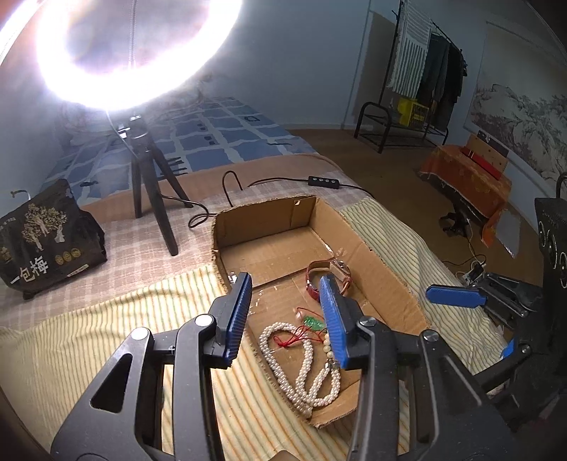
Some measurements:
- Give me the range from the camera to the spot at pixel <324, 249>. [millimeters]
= 327
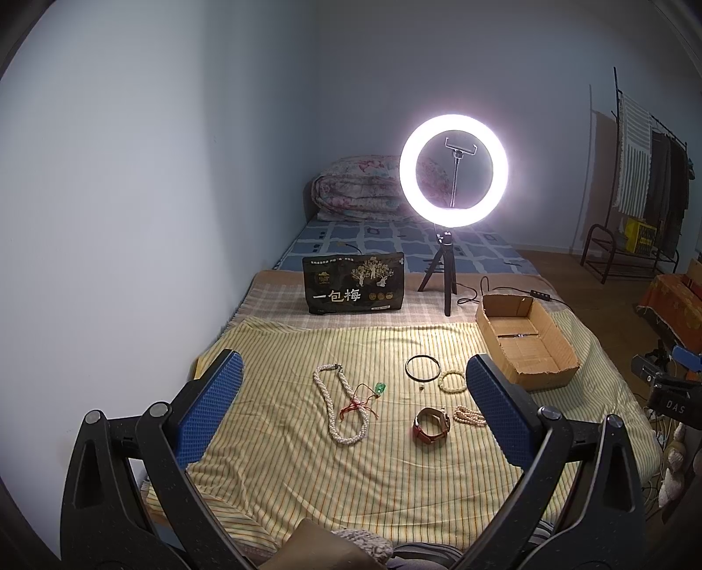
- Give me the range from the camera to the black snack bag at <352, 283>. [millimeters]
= 637
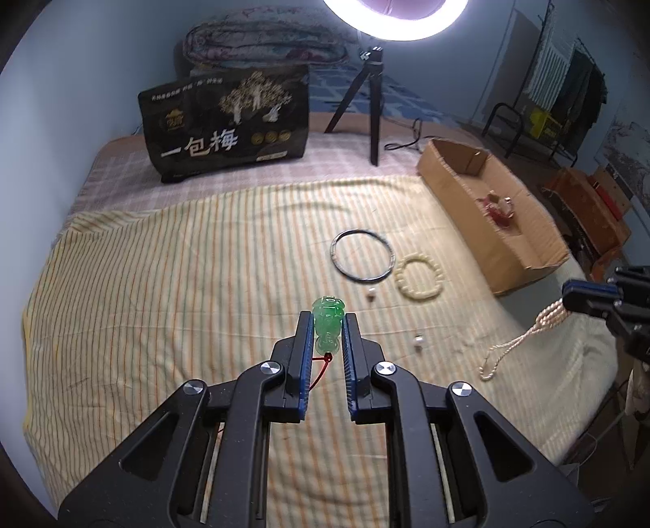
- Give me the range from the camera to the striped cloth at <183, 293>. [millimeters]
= 214
